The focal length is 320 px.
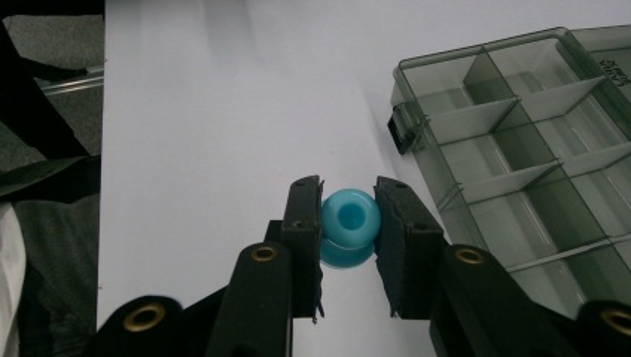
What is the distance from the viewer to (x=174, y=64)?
0.285 m

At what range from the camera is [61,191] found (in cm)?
40.6

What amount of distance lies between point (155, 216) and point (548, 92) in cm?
27.8

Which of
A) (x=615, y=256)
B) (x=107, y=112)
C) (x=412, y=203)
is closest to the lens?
(x=412, y=203)

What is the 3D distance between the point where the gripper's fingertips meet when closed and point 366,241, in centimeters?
2.4

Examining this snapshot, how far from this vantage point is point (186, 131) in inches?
10.06

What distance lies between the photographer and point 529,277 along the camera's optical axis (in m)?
0.199

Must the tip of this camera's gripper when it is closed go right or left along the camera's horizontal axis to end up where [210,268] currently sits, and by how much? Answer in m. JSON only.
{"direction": "left", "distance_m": 0.077}

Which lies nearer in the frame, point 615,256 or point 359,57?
point 615,256

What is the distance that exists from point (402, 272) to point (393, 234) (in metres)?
0.010

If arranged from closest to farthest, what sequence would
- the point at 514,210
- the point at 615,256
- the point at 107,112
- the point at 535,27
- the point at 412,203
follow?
1. the point at 412,203
2. the point at 615,256
3. the point at 514,210
4. the point at 107,112
5. the point at 535,27

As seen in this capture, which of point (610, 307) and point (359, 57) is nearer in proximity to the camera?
point (610, 307)

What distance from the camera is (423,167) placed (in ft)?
0.735

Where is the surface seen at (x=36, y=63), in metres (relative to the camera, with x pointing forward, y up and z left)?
(1.073, 0.385, 0.930)

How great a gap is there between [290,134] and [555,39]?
207 millimetres

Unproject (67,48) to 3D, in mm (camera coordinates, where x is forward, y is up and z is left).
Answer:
(1229, 498, 947)

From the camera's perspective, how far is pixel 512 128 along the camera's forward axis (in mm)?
217

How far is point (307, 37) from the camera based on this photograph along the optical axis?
29.4cm

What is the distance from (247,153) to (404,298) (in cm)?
18.9

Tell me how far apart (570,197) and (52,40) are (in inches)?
65.81

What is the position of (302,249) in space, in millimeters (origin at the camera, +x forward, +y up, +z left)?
(74, -16, 3)

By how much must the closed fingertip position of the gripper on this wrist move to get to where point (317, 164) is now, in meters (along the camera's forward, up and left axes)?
(0.126, 0.017, 0.007)

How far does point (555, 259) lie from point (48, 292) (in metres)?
0.408

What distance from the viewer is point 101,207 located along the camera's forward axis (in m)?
0.231

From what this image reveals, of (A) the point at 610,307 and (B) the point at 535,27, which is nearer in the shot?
(A) the point at 610,307

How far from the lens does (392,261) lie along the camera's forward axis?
0.082 metres

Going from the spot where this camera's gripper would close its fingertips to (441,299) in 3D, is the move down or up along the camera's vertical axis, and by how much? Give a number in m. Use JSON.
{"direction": "down", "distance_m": 0.020}
